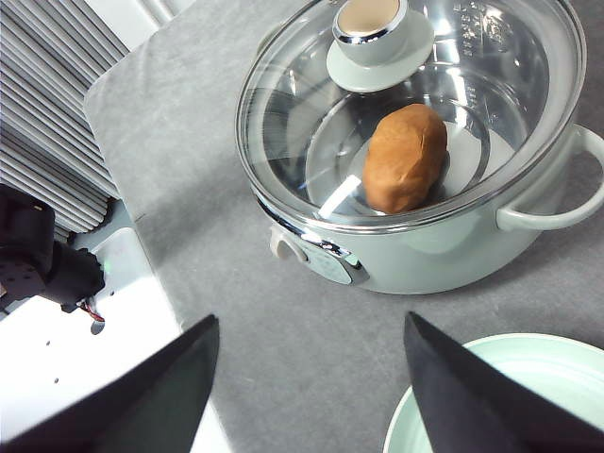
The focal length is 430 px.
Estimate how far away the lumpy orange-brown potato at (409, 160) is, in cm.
33.7
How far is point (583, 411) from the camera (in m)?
0.287
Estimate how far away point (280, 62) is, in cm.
37.6
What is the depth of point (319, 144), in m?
0.420
